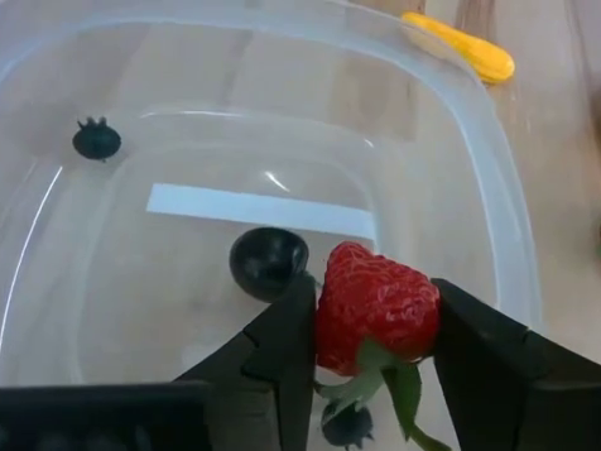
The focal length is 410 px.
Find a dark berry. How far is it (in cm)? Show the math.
Pixel: (96, 139)
Edge pixels: (72, 138), (120, 138)
Span in pixels = 120 − 72 = 48 px
Physical span ≈ 1.7 cm
Depth = focal length × physical span / span in pixels = 410 × 1.7 / 48 = 14.5 cm
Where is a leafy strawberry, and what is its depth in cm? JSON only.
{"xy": [379, 298], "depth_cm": 9.4}
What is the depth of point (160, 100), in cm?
17.4
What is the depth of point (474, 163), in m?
0.19
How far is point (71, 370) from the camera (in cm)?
13.2
